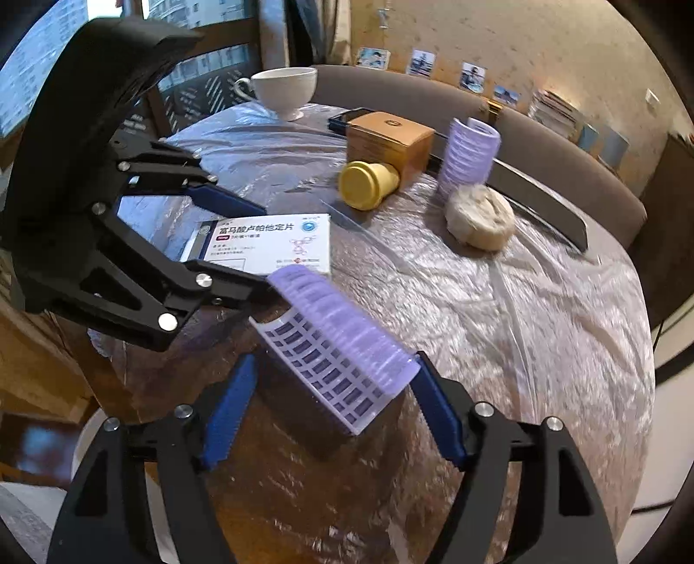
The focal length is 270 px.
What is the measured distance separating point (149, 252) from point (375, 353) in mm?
103

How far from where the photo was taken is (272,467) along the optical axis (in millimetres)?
101

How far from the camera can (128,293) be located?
0.252 feet

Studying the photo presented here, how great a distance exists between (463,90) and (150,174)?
4.252ft

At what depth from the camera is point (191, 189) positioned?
13.9 cm

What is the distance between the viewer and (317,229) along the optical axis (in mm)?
157

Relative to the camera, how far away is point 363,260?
166 millimetres

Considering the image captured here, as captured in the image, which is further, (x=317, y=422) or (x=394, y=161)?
(x=394, y=161)

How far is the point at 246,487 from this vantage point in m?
0.094

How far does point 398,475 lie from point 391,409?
0.108ft

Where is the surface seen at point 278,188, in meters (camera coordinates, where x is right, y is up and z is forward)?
(-0.047, 0.086, 0.208)

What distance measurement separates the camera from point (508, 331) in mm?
137

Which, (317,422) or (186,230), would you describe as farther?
(186,230)

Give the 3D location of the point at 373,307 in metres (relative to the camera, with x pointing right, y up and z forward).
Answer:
(0.021, -0.008, 0.147)

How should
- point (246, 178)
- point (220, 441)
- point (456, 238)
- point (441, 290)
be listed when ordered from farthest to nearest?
point (246, 178) > point (456, 238) > point (441, 290) > point (220, 441)

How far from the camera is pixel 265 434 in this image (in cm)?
10.9

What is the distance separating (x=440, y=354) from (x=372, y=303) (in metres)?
0.047

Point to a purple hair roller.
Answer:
(338, 347)
